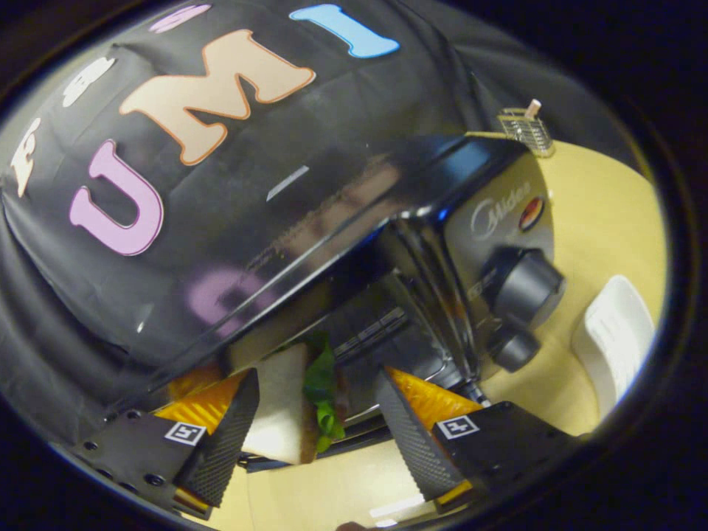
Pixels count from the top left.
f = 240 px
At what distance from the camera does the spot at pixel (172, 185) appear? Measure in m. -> 0.383 m.
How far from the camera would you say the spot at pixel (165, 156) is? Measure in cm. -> 33.9 cm.
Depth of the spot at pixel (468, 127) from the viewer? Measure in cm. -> 50.5 cm.
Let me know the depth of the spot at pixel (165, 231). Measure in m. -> 0.432 m.
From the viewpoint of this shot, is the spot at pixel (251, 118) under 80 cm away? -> Yes.
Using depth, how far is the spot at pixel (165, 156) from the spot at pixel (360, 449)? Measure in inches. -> 25.0 in.
